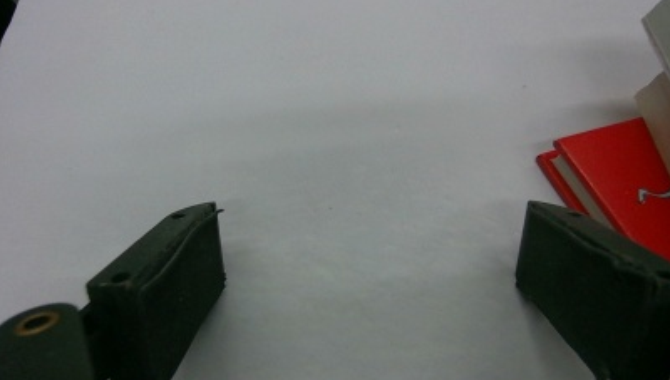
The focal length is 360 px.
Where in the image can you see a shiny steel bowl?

This photo doesn't show any shiny steel bowl.

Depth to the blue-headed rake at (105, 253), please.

I can't spot any blue-headed rake.

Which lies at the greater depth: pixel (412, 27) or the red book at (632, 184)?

Pixel (412, 27) is further away.

